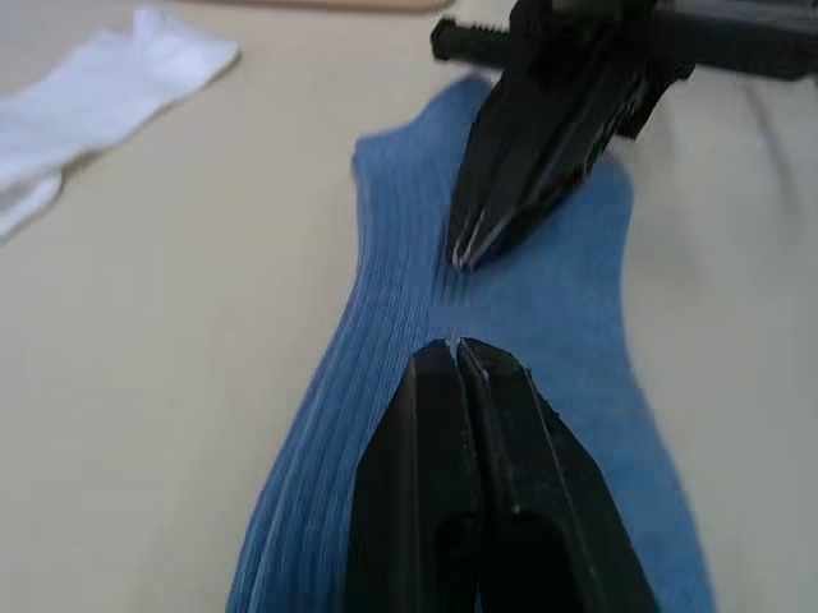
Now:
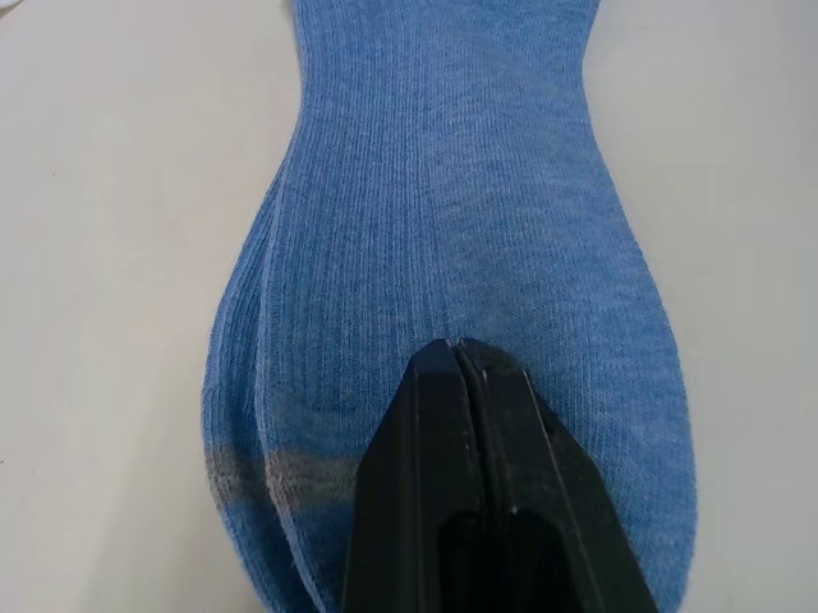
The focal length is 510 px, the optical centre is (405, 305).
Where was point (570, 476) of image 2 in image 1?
on the gripper
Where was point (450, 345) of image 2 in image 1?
on the gripper
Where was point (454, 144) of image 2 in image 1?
hidden
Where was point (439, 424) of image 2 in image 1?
on the gripper
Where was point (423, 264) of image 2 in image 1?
hidden
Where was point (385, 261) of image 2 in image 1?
hidden
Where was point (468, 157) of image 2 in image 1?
hidden
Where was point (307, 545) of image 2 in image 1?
moved
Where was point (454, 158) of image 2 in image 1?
hidden
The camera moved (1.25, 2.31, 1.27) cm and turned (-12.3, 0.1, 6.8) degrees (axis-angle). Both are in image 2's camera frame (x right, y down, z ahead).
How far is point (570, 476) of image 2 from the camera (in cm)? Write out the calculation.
Same point in image 1: it moves with the camera, so can't triangulate
Depth by eye: about 6.1 cm
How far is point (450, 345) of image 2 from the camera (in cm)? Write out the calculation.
Same point in image 1: it moves with the camera, so can't triangulate
Depth by eye: about 9.2 cm
